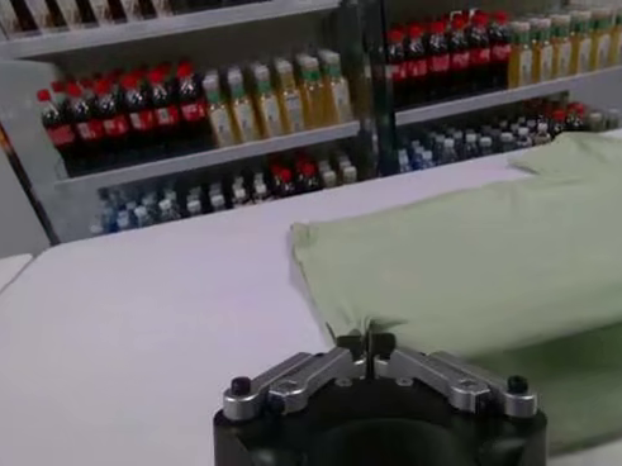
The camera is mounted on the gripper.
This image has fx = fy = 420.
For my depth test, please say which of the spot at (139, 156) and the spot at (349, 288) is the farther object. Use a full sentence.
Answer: Between the spot at (349, 288) and the spot at (139, 156), the one that lies farther from the camera is the spot at (139, 156).
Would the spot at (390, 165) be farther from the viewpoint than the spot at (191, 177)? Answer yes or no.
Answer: no
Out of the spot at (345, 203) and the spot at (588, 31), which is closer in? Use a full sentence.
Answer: In the comparison between the spot at (345, 203) and the spot at (588, 31), the closer to the camera is the spot at (345, 203).
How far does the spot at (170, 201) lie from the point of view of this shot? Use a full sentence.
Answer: The distance from the camera to the spot at (170, 201) is 1.31 meters.
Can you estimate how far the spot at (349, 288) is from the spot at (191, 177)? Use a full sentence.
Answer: The actual distance between the spot at (191, 177) and the spot at (349, 288) is close to 1.24 meters.
